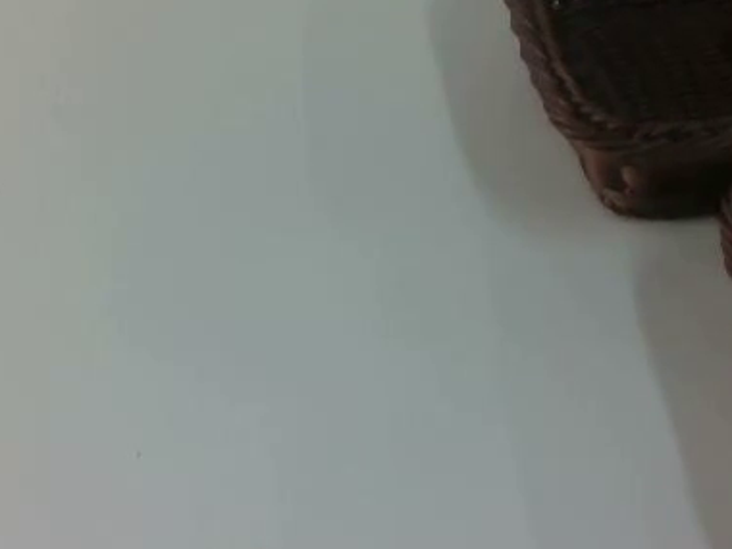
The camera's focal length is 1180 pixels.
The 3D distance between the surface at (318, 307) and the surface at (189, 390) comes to 2.7 in.
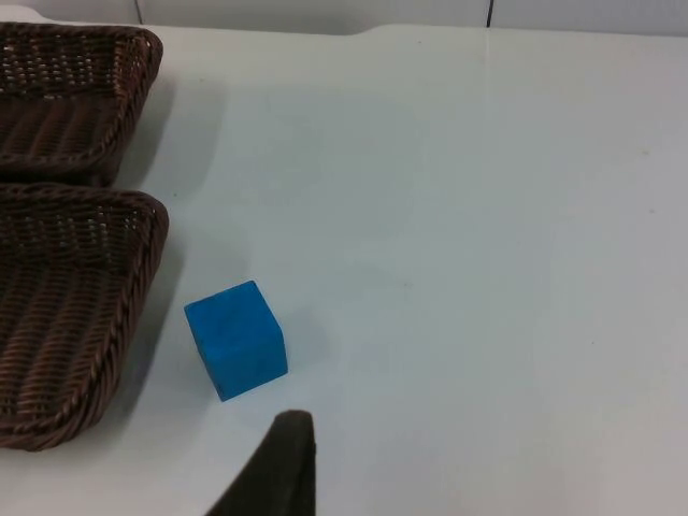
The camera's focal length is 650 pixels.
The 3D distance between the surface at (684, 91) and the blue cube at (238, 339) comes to 20.4 in.
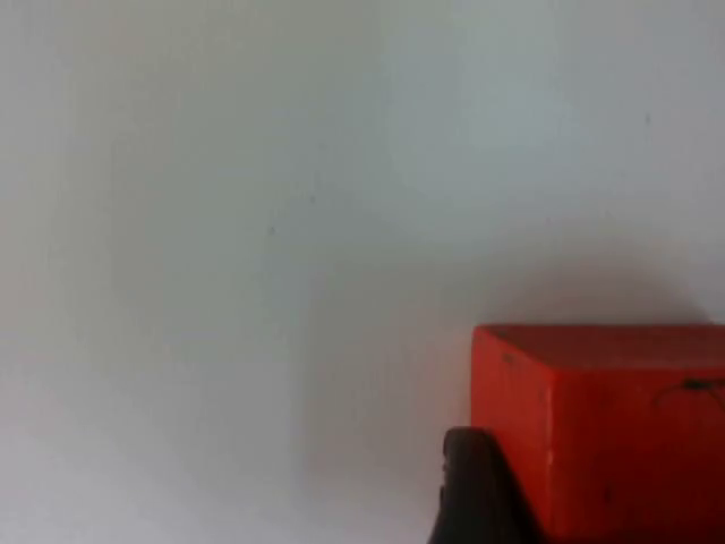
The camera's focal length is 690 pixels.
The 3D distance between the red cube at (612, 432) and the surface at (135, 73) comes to 4.0 in.
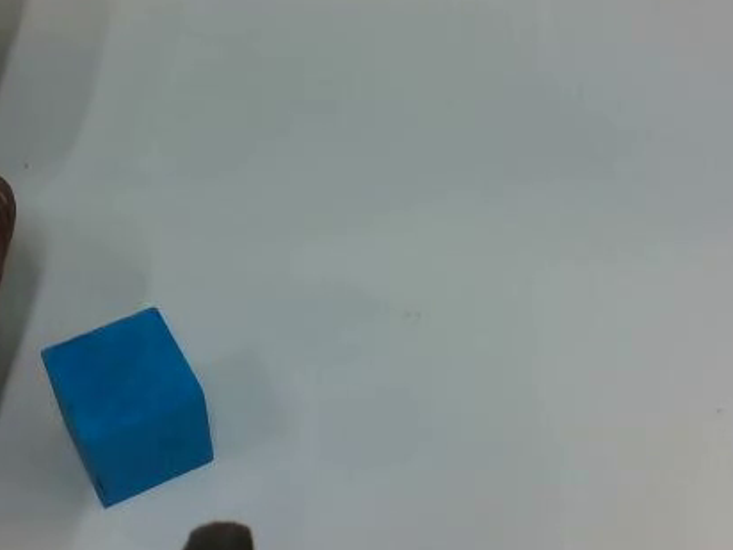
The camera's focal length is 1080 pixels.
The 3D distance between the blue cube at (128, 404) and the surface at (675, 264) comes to 10.6 in.
